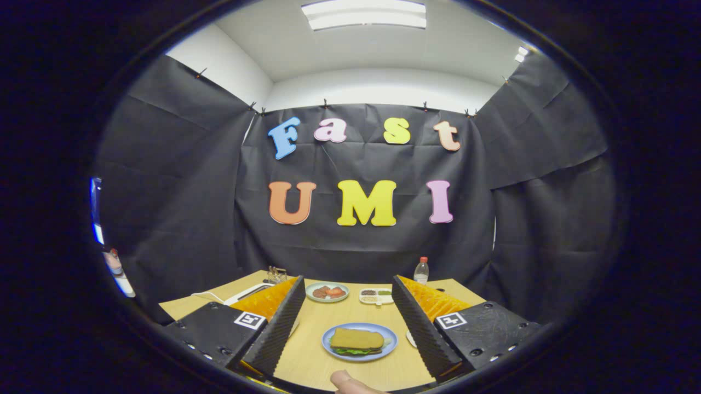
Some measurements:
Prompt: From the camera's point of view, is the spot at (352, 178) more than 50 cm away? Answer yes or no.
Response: Yes.

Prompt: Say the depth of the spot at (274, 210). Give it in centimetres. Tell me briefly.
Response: Maybe 107.2 cm.

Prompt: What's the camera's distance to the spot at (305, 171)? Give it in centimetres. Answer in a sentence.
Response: It's 112.9 cm away.

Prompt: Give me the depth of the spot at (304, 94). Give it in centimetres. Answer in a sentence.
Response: That's 153.0 cm.

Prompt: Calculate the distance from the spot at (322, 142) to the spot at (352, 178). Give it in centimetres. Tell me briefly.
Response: Around 37.6 cm.

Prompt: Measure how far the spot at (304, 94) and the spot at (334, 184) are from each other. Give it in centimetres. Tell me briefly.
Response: Straight line: 135.7 cm.

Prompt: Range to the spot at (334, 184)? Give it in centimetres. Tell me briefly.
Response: 110.6 cm from the camera.

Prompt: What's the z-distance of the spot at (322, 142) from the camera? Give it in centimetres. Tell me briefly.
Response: Roughly 116.1 cm.

